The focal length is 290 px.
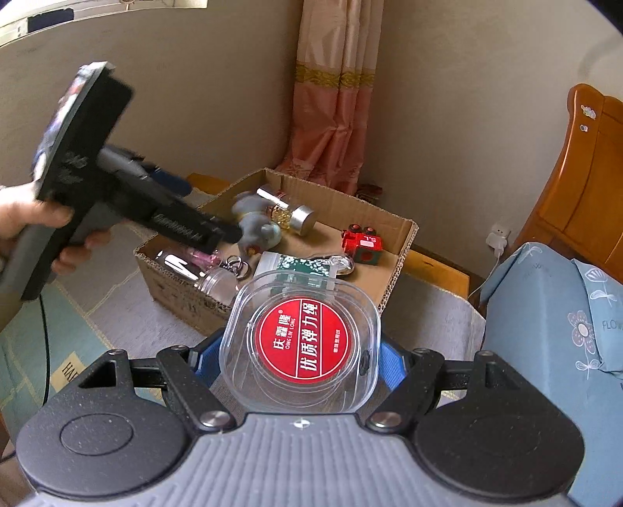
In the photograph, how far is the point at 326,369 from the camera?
0.11 metres

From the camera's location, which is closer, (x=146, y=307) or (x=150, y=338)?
(x=150, y=338)

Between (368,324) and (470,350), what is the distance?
30.1 cm

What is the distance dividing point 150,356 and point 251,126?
0.68 m

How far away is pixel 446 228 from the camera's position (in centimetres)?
112.1

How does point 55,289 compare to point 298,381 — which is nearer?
point 298,381

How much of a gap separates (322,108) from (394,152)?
0.42 metres

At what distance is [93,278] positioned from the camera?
337mm

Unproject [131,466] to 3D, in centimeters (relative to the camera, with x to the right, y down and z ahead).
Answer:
(-3.1, 3.6, 3.7)

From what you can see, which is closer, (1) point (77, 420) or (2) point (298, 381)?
(1) point (77, 420)

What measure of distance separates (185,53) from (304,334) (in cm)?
59.6

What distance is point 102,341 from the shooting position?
0.914 ft

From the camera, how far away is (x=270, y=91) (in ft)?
2.39

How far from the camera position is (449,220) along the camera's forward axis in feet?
3.59

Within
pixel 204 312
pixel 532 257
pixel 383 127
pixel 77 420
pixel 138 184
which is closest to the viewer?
pixel 77 420

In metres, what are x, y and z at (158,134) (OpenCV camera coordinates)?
(-0.284, -0.267, 0.486)

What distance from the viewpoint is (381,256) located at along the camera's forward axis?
40.4 centimetres

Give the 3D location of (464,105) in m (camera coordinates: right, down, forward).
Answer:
(0.586, -0.579, 0.794)

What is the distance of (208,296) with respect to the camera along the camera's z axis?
250 mm

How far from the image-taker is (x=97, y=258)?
362 mm

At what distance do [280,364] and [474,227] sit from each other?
1207 mm

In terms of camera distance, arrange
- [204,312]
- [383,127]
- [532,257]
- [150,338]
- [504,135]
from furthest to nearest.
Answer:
1. [383,127]
2. [504,135]
3. [532,257]
4. [150,338]
5. [204,312]

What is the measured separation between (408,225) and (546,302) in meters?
0.54
